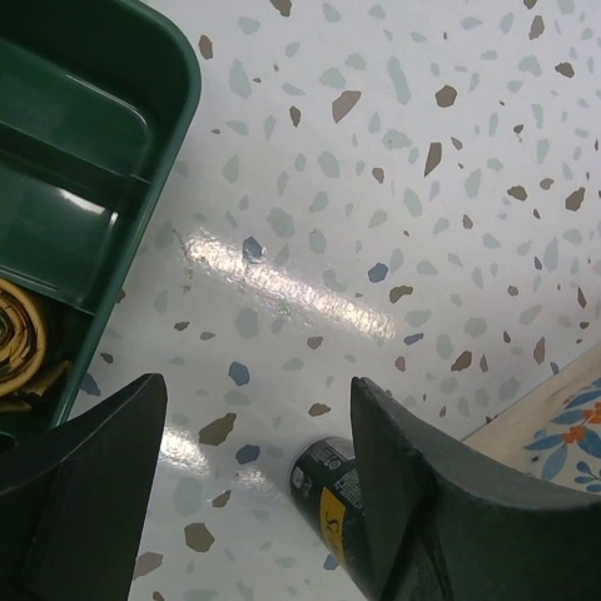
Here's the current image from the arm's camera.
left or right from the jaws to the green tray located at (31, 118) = Left
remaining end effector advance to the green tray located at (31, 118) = 16.4 cm
